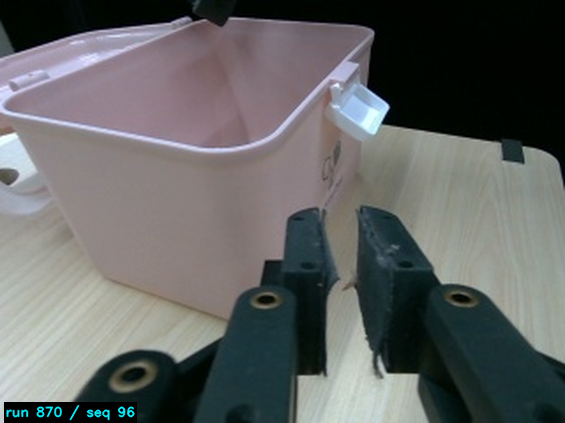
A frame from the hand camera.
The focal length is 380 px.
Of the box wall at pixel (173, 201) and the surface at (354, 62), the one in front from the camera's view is the box wall at pixel (173, 201).
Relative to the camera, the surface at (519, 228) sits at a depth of 296 millimeters.
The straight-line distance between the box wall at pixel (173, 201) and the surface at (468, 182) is 279 millimeters.
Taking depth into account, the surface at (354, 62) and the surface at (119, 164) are 154 millimeters apart.
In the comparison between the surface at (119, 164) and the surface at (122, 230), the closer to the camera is the surface at (119, 164).
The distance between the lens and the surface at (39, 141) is 202 millimeters.
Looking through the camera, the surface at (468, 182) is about 348 millimeters away.
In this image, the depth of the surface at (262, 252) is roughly 199 millimeters.
